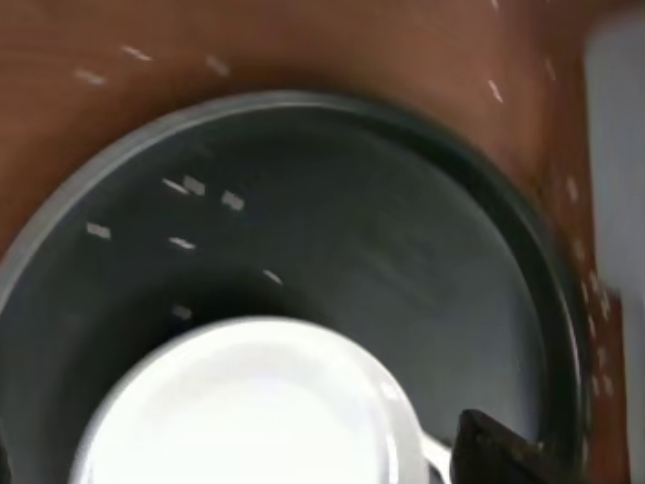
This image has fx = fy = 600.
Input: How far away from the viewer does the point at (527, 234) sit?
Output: 381 mm.
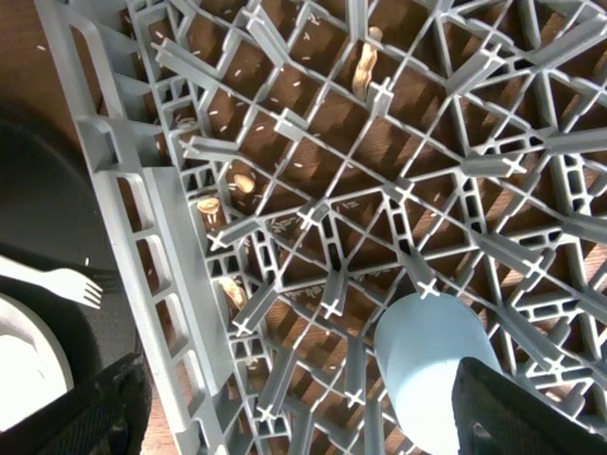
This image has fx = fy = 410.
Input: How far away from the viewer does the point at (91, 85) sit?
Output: 325 mm.
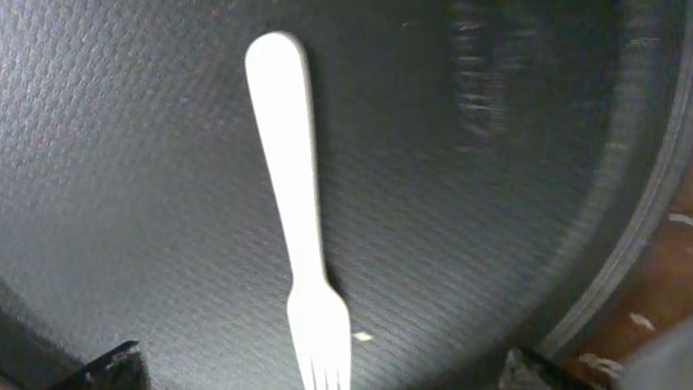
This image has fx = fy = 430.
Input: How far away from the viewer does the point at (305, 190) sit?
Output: 178 mm.
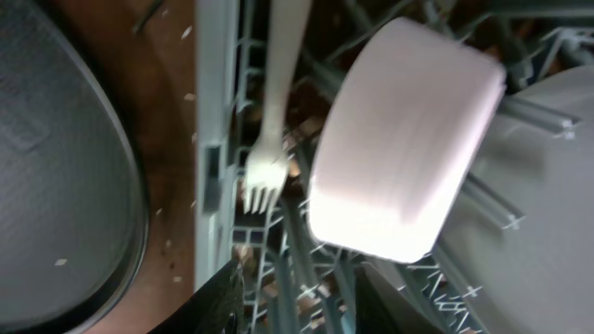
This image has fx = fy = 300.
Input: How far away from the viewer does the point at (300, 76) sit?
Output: 190 mm.
